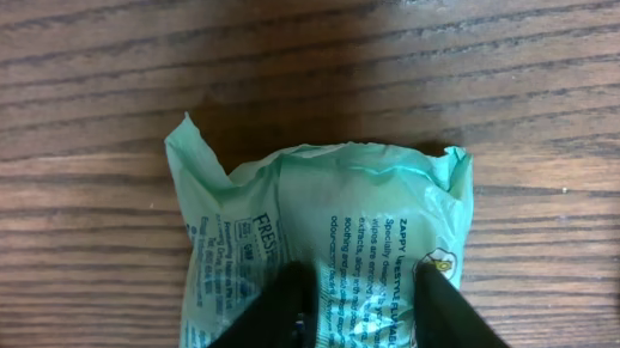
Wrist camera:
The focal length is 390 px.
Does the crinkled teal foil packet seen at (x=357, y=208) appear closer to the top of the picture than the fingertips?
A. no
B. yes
B.
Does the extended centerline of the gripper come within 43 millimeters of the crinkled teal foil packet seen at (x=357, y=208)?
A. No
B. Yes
B.
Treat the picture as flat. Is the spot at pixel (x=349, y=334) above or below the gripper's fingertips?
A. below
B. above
A.
